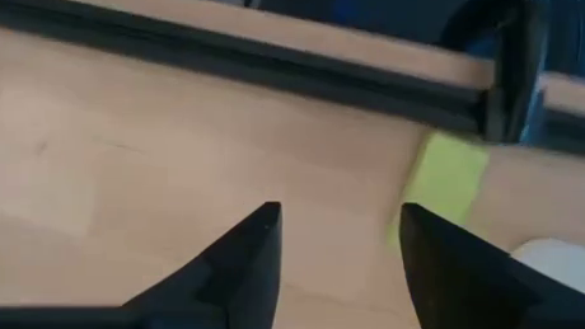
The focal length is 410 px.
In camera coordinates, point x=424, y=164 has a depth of 21.2cm.
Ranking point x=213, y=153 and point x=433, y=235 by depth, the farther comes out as point x=213, y=153.
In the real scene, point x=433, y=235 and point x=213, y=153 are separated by 15.7cm, point to point.
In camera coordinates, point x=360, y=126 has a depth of 21.3cm.
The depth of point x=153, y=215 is 22.5cm.
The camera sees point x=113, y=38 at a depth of 20.8cm.
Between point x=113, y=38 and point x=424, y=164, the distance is 17.2cm.
